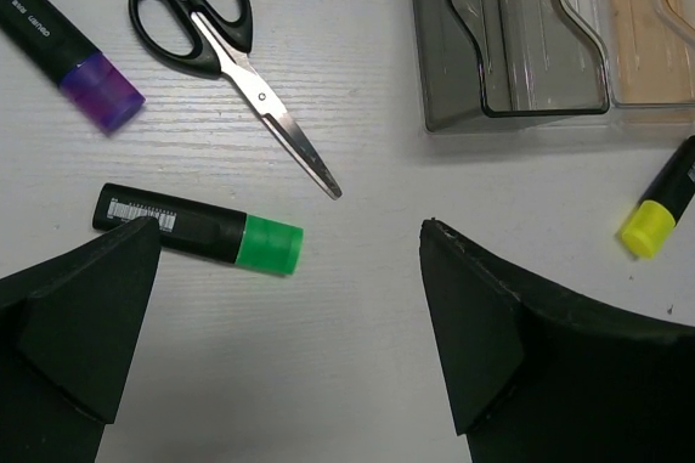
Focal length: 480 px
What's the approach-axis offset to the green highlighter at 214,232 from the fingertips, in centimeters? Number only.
4.8
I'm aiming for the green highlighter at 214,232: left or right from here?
left
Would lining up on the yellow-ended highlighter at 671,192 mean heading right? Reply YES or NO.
YES
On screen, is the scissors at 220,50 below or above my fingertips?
above
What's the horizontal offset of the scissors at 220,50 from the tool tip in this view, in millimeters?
left by 41
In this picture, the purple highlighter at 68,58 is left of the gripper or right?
left
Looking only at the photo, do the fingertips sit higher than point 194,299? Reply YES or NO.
YES
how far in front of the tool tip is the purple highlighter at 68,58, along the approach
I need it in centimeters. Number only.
10.6
